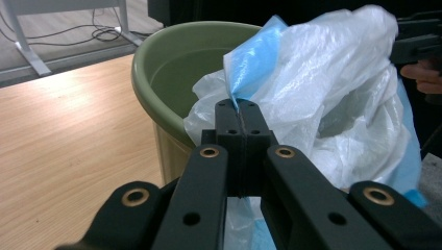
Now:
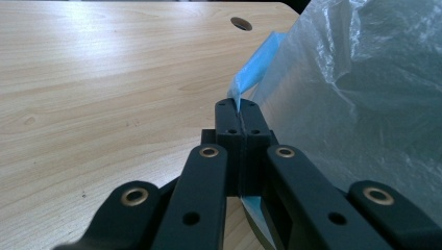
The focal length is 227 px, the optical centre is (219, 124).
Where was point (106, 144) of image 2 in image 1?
[55, 182]
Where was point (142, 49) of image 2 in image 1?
[82, 105]
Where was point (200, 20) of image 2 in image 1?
hidden
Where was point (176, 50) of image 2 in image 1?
[112, 99]
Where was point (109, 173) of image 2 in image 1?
[58, 201]
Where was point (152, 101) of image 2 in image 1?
[91, 143]
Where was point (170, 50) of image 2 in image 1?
[106, 100]
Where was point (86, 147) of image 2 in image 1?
[38, 188]
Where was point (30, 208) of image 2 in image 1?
out of view
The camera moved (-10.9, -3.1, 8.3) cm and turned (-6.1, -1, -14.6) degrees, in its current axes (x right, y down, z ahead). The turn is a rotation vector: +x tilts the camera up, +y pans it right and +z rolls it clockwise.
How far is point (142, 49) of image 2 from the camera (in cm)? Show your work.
Match in image 1: (82, 105)
Lens distortion: small
Corrected for the turn = (82, 105) rotated by (6.1, 1, 14.6) degrees = (97, 47)
Parallax in x = 97 - 142 = -45 px
Pixels from centre = 97 - 219 = -122 px
Depth = (focal length * move right - pixels from centre * move ahead) / parallax = (227 * (-10.9) - (-122) * 8.3) / (-45) = (-2474.3 - (-1012.6)) / (-45) = -1461.7 / (-45) = 32.5 cm
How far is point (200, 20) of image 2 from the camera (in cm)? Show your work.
Match in image 1: hidden, so can't triangulate
Depth by eye ~ 42.3 cm
